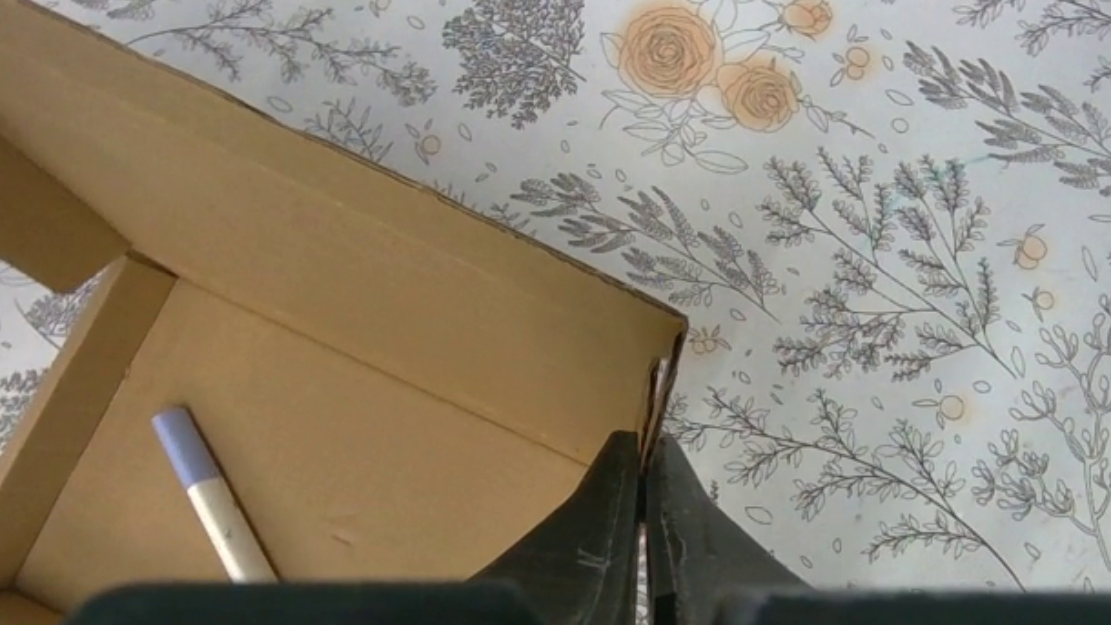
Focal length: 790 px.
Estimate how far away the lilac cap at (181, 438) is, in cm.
30.4
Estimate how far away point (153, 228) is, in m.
0.240
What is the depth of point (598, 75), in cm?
31.1
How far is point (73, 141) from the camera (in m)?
0.189
